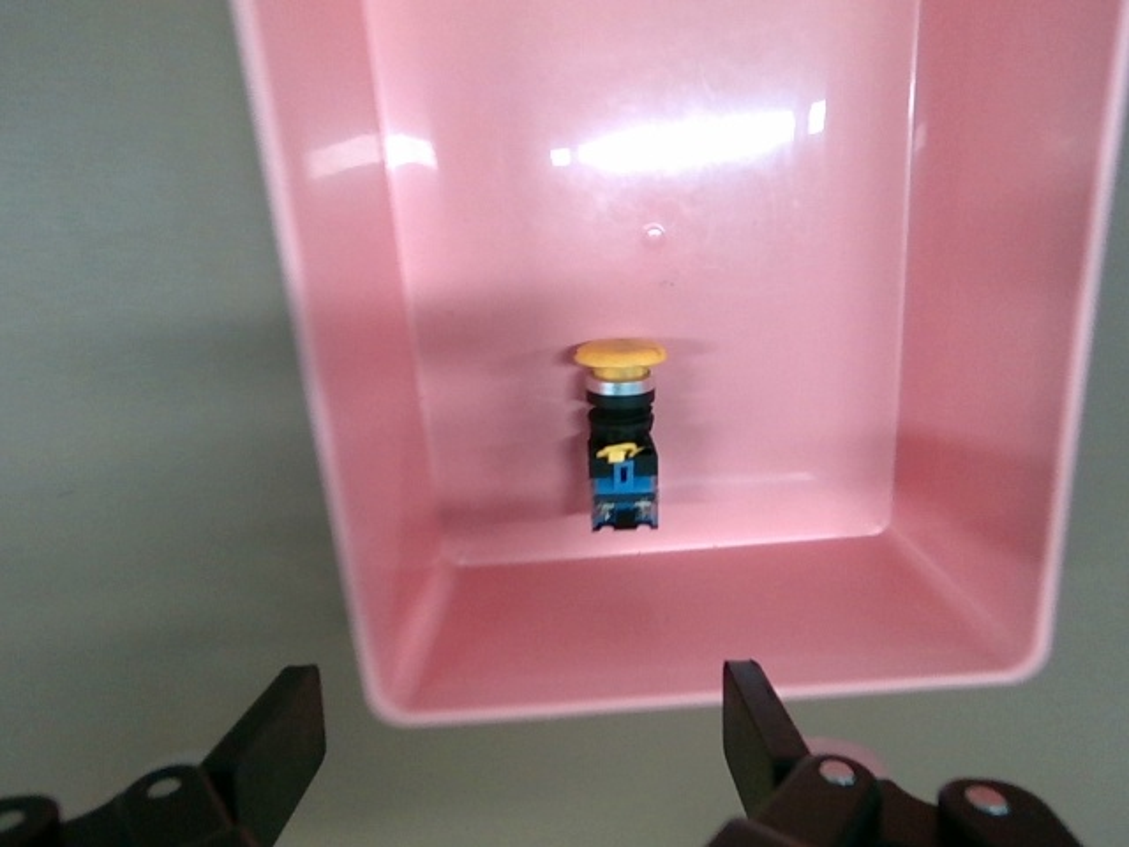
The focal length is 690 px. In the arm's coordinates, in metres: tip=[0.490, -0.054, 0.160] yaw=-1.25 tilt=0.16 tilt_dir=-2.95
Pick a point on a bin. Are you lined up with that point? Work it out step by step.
Bin: at (337, 443)
Where the gripper would land: (548, 457)
Gap right in the picture ≈ -0.065 m
Gap up in the picture ≈ 0.035 m
Picture right, in the arm's axes = (cos(yaw), sin(yaw)) = (cos(-1.25), sin(-1.25)) = (0.315, -0.949)
Picture up, in the arm's axes = (-sin(yaw), cos(yaw)) = (0.949, 0.315)
Move = gap right · picture right + gap up · picture up = -0.065 · (0.315, -0.949) + 0.035 · (0.949, 0.315) = (0.013, 0.073) m
Goal = tip + move = (0.490, -0.054) + (0.013, 0.073) = (0.503, 0.019) m
Length of the move = √(0.013² + 0.073²) = 0.074 m
Lined up (within 0.02 m)? 0.074 ≥ 0.02, so no
